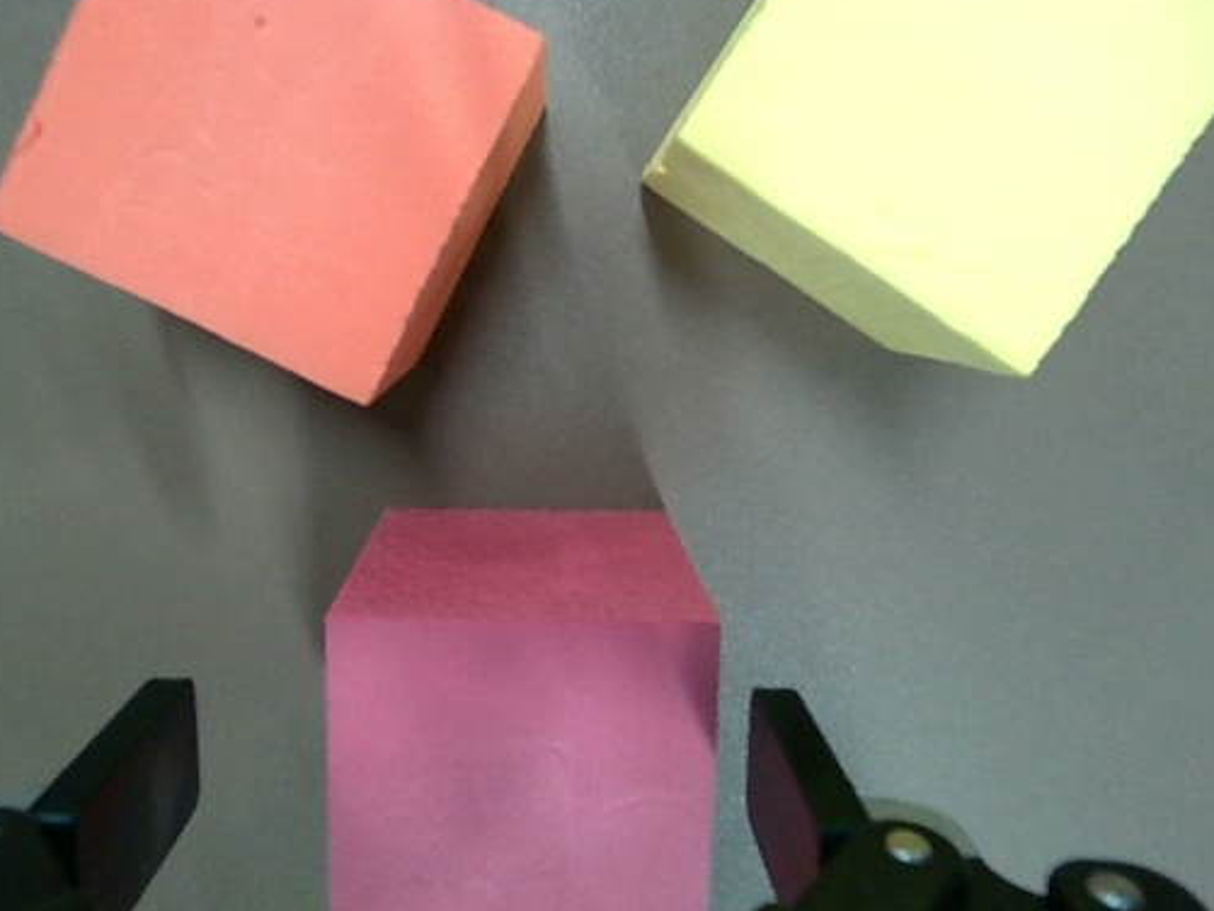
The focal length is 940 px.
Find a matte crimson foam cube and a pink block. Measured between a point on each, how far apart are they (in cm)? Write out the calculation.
Matte crimson foam cube: pixel (275, 139), depth ≈ 13.4 cm
Pink block: pixel (522, 660), depth ≈ 14.3 cm
Offset across the image ≈ 8.5 cm
Depth offset = 14.3 − 13.4 = 0.9 cm
Distance = √(offset across the image² + depth offset²) = √(8.5² + 0.9²) = 8.5 cm
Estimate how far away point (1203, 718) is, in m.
0.206
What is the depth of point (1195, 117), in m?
0.132
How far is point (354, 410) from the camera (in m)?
0.198
